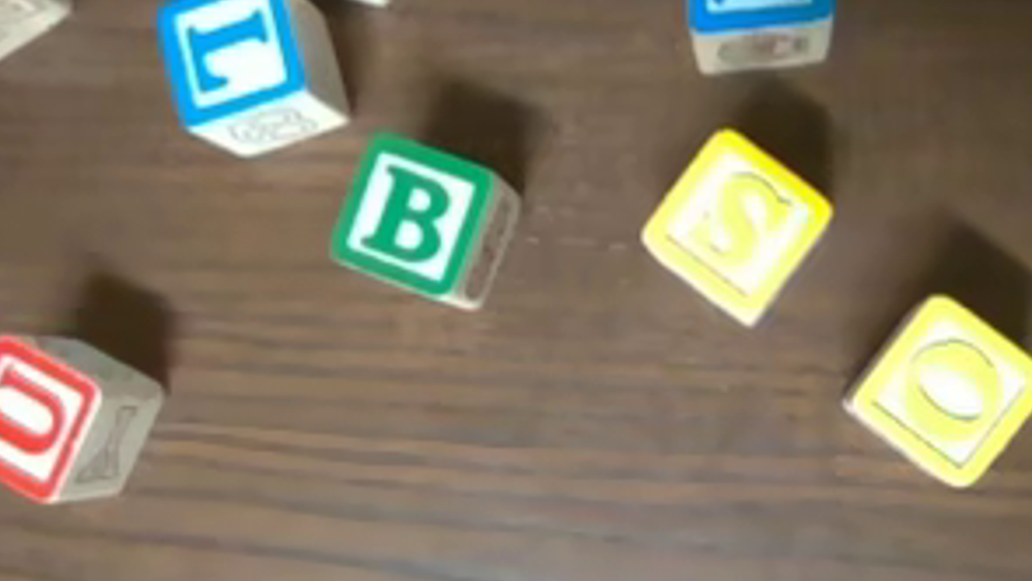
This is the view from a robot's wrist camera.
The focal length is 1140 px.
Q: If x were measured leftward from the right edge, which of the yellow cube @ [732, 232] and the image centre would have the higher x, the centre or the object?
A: the centre
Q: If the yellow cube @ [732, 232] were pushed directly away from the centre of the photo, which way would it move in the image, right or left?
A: right
